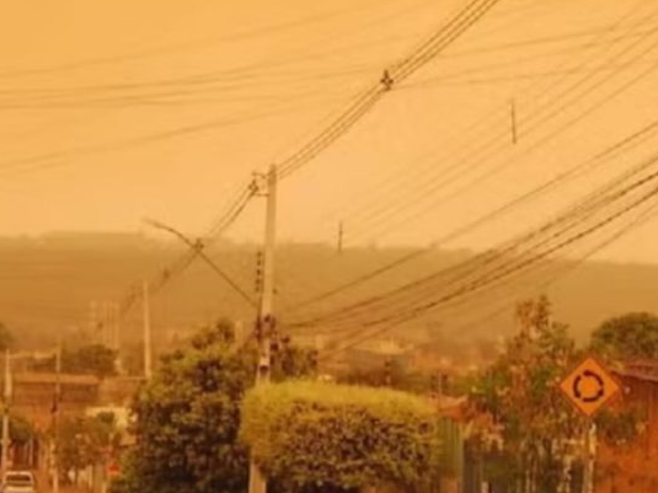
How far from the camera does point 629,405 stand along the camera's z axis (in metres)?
36.9

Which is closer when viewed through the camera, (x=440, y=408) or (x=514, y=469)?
(x=514, y=469)

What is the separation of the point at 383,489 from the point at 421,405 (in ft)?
14.5

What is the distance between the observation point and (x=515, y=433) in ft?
121

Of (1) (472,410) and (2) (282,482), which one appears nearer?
(1) (472,410)

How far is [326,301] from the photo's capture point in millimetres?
79963

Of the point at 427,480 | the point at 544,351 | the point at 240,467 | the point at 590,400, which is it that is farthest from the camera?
the point at 240,467

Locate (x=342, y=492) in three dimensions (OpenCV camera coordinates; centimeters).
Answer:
(35, 635, 5457)

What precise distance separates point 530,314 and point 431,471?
45.5 feet

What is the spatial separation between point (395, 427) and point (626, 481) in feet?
31.0

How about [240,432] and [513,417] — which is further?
[240,432]

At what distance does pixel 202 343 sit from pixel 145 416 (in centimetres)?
278

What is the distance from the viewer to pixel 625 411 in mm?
35750

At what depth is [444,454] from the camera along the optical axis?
164 ft

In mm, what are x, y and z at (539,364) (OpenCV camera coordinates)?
(3622, 2032, 36399)

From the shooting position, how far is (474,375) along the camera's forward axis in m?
38.6

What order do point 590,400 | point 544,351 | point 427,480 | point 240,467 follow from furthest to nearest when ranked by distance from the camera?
point 240,467, point 427,480, point 544,351, point 590,400

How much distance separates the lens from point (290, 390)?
2024 inches

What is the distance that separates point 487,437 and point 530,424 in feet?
11.1

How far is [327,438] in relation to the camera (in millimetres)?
50766

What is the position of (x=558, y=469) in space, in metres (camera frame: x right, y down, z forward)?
(3.94, 3.81, 36.26)

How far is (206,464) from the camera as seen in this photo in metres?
61.6

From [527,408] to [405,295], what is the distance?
26.0 m
